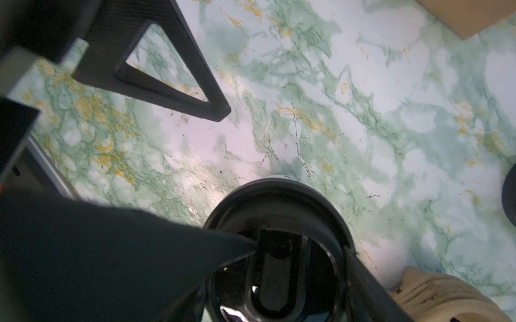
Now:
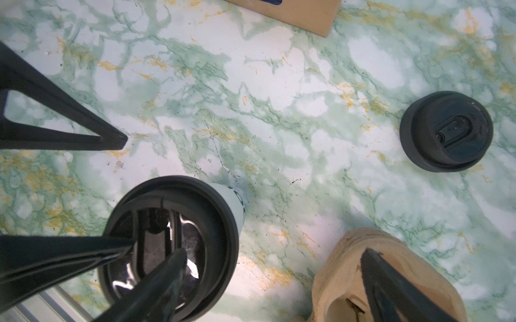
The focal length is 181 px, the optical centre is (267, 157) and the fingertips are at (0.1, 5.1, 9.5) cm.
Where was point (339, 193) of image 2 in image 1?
[415, 223]
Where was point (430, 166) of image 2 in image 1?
out of view
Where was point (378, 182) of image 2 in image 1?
[461, 224]
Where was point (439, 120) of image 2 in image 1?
out of view
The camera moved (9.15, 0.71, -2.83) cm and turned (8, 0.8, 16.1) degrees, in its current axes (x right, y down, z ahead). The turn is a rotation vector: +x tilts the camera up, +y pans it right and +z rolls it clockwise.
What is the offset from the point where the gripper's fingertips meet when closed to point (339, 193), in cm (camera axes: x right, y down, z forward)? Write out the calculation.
In image 1: (415, 223)
Lens distortion: small
Corrected for the turn = (415, 223) rotated by (-8, -0.8, -16.1) degrees = (434, 206)
Disparity in x = 434 - 339 = 95 px
Pixels from centre = 434 - 267 = 167 px
Depth = (focal length * move right - pixels from centre * move ahead) / disparity = (181 * 9.15 - 167 * (-2.83)) / 95 = (1656.15 - (-472.61)) / 95 = 2128.76 / 95 = 22.4 cm
Right of the camera ~ 8.9 cm
Down from the camera ~ 4.1 cm
Offset = (right, down, depth) - fingertips = (8.9, 4.1, 22.4) - (0.1, 5.1, 9.5) = (8.8, -1.0, 12.9) cm
Would closing now pinch that exact spot? no
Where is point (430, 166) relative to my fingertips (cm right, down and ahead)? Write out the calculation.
In image 1: out of view, so can't triangulate
Estimated depth ~ 21.3 cm
Right of the camera = (x - centre x) * depth / focal length = (430 - 267) * 21.3 / 181 = 19.2 cm
Down from the camera = (y - centre y) * depth / focal length = (166 - 157) * 21.3 / 181 = 1.1 cm
Offset = (right, down, depth) - fingertips = (19.2, 1.1, 21.3) - (0.1, 5.1, 9.5) = (19.1, -4.0, 11.8) cm
Would closing now pinch that exact spot? no
